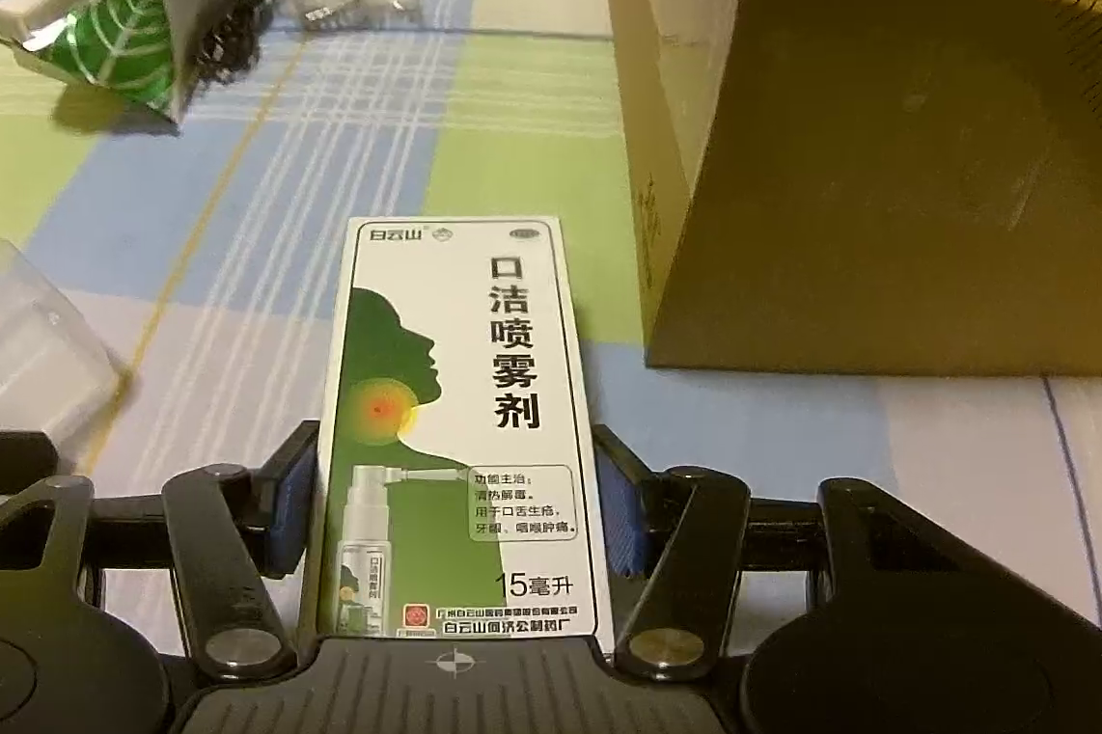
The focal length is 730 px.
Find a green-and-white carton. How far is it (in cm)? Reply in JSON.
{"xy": [457, 498], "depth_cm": 12.1}
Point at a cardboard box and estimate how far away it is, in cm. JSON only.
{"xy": [940, 136], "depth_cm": 12.7}
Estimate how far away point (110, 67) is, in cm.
27.5
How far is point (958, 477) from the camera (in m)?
0.165
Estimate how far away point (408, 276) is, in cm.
15.8
